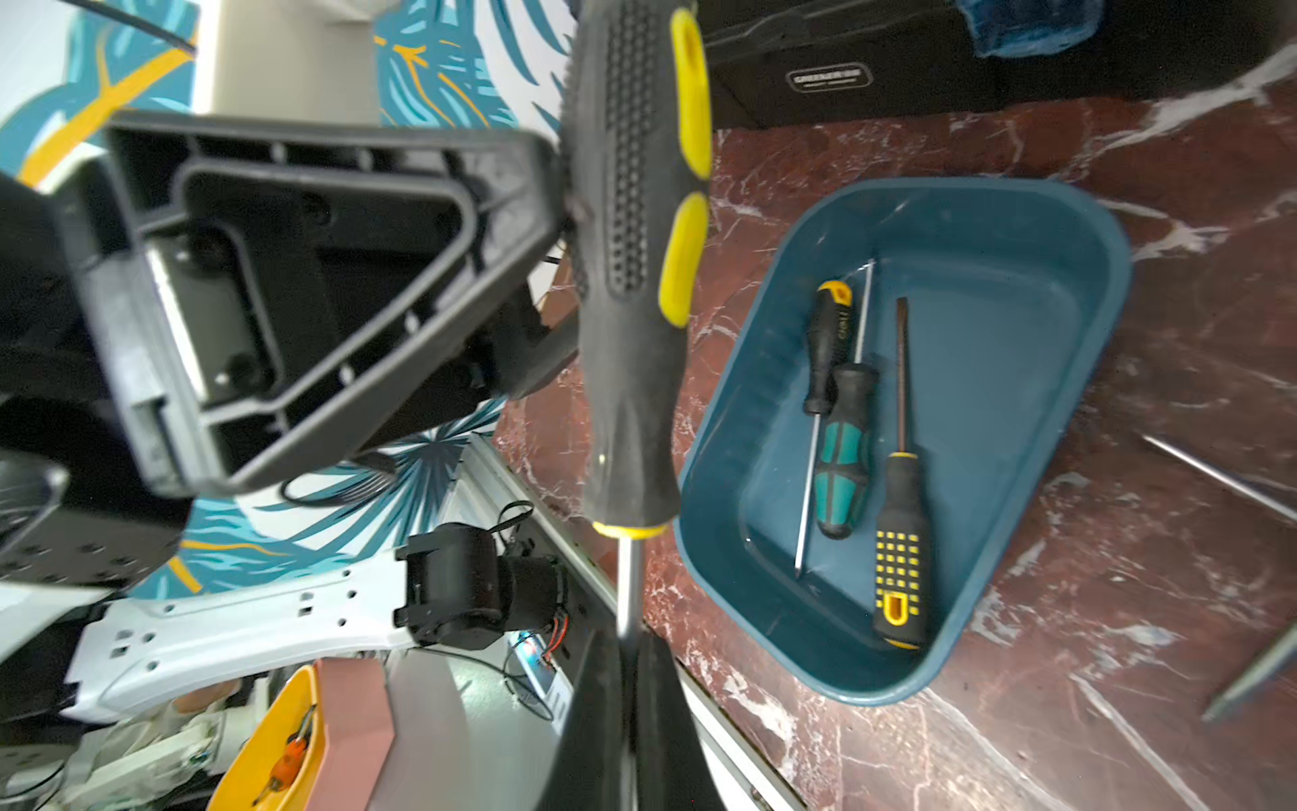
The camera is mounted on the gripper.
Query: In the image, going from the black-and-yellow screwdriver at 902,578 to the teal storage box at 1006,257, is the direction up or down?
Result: up
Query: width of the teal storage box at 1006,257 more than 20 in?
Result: No.
